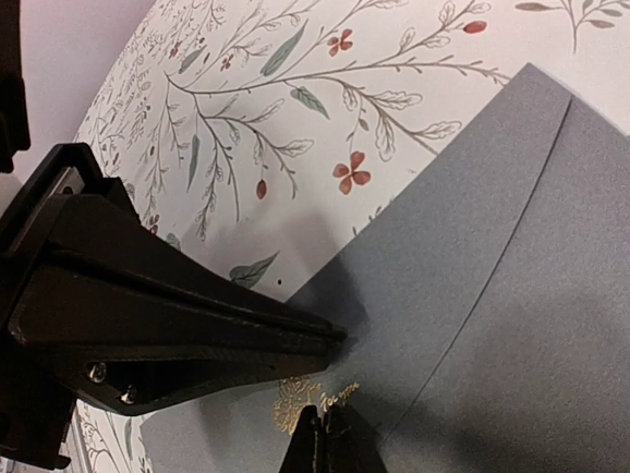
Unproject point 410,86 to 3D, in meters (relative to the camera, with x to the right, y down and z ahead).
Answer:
(0.031, -0.048, 0.111)

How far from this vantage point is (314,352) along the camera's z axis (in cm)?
9.0

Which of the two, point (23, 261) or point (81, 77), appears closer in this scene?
point (23, 261)

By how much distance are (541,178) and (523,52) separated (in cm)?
4.1

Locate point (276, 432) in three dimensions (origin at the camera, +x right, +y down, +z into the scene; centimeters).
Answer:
(-1.3, 6.3, 10.9)

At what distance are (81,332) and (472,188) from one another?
0.102 metres

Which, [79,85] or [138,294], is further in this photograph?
[79,85]

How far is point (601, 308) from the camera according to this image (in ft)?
0.209

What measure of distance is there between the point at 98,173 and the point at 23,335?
0.239ft

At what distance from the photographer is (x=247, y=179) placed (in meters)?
0.151

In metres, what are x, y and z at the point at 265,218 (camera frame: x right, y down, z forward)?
(-0.019, -0.007, 0.139)

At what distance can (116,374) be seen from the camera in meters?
0.091

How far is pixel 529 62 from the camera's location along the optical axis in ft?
0.284

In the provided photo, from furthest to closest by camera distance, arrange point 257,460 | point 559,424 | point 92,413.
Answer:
point 92,413 > point 257,460 > point 559,424

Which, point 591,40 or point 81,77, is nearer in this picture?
point 591,40

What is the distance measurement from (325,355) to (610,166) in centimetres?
8.6

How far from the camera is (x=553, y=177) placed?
78mm

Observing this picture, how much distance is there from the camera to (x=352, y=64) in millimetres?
131

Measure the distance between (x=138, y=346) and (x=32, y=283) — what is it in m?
0.031

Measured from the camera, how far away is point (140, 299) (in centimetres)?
7.9

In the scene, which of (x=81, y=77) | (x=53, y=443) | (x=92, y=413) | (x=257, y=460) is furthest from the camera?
(x=81, y=77)

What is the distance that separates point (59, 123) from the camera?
0.475 meters

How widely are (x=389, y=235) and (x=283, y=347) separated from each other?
1.67 inches
